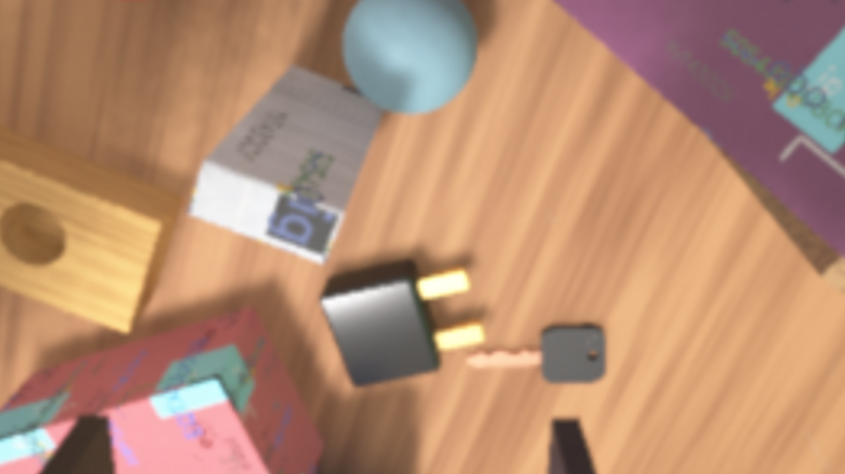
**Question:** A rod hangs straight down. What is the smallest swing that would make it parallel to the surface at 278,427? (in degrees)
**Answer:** 0

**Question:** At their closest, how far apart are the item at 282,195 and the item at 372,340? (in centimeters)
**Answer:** 5

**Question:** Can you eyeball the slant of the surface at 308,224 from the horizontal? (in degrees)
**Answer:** 1

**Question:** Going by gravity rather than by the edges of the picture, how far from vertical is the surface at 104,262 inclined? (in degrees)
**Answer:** 90

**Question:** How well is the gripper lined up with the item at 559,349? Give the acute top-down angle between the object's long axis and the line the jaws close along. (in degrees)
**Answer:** 6

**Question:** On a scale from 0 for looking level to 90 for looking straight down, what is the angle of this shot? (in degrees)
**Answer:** 63

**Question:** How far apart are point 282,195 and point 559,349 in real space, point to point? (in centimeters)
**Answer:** 15

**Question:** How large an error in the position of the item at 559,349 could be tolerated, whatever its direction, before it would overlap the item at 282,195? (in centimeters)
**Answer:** 9

